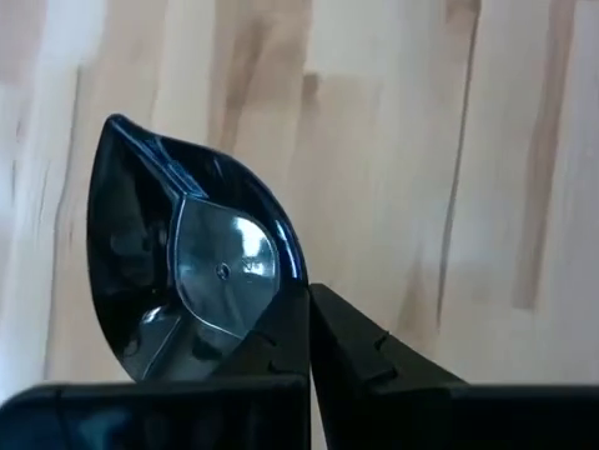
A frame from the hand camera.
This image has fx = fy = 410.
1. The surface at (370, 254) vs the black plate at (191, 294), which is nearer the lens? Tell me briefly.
The black plate at (191, 294), it seems.
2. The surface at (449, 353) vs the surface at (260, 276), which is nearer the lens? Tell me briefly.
The surface at (260, 276), it seems.
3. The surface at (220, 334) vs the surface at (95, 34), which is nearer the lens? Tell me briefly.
The surface at (220, 334), it seems.
